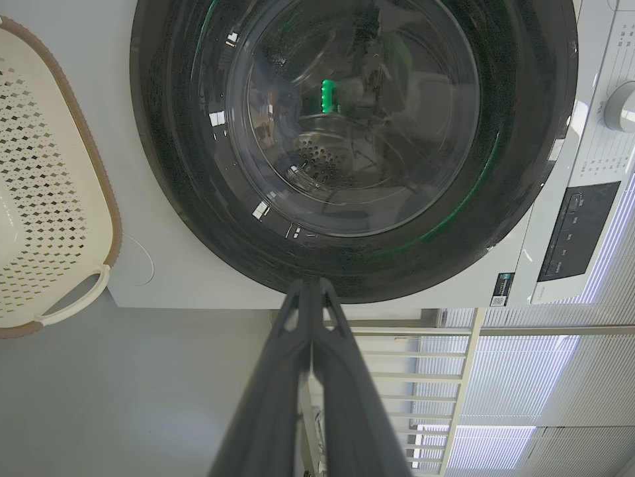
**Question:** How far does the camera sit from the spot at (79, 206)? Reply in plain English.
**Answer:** The z-distance from the camera to the spot at (79, 206) is 41.5 cm.

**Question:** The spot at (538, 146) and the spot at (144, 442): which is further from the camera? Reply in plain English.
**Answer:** Of the spot at (538, 146) and the spot at (144, 442), the one farther from the camera is the spot at (144, 442).

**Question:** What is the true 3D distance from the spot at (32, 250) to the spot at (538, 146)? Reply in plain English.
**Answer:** Straight-line distance, the spot at (32, 250) to the spot at (538, 146): 60.9 cm.

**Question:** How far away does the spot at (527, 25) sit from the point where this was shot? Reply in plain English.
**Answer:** From the viewpoint of this photo, the spot at (527, 25) is 27.5 cm away.

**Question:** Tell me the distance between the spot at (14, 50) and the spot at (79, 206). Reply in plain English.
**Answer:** The spot at (79, 206) lies at a distance from the spot at (14, 50) of about 18.3 cm.

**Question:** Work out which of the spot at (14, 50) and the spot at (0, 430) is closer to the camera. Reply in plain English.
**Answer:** In the depth comparison of the spot at (14, 50) and the spot at (0, 430), the closer one is the spot at (14, 50).

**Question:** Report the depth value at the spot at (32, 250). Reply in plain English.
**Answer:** Relative to the camera, the spot at (32, 250) sits at a depth of 41.1 cm.

